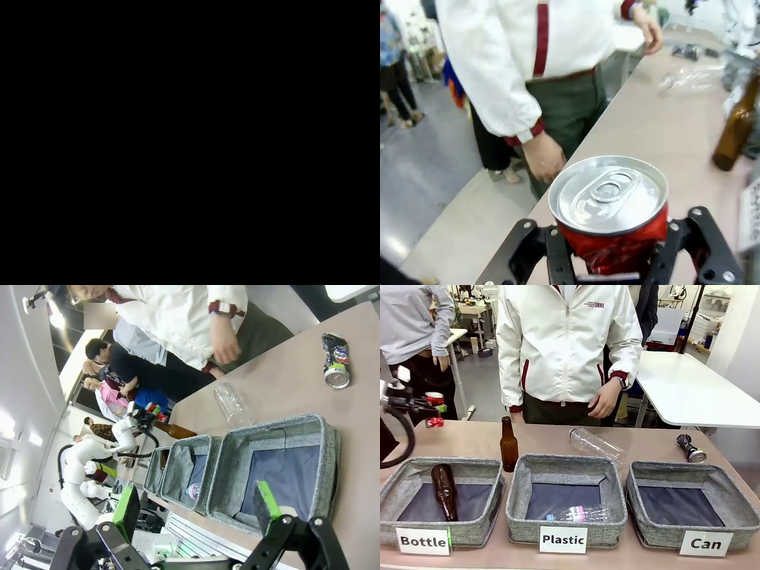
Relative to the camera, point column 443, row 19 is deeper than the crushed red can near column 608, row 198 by 18.1 cm.
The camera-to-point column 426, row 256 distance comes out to 103.1 cm.
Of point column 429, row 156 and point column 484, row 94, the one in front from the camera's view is point column 484, row 94.
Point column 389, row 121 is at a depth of 239.8 cm.
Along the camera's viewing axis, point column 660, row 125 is 43.4 cm out.
